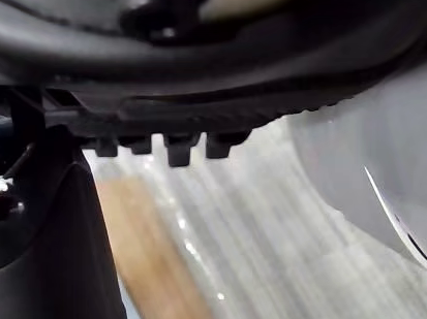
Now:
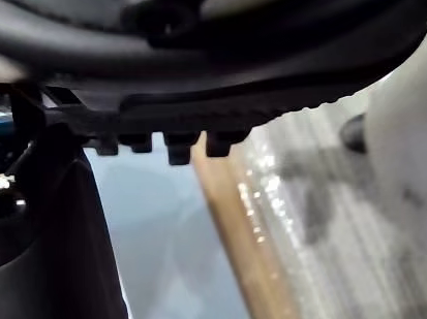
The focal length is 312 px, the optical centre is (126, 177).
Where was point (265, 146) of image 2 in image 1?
[153, 179]
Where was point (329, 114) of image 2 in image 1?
hidden
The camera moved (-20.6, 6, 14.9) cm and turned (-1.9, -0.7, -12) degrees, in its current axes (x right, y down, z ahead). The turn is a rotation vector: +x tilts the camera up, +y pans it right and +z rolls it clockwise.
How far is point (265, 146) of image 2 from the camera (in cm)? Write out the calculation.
In image 1: (153, 179)
Lens distortion: small
Without the rotation = (153, 179) rotated by (1.9, 0.7, 12) degrees = (157, 175)
Shift in x = 157 − 265 = -108 px
Pixels from centre = 157 − 126 = 31 px
Depth = (focal length × move right − pixels from centre × move ahead) / shift = (312 × (-20.6) − 31 × 14.9) / (-108) = (-6427.2 − 461.9) / (-108) = -6889.1 / (-108) = 63.8 cm
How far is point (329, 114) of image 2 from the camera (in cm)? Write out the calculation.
In image 1: hidden, so can't triangulate
Depth by eye ≈ 57.6 cm
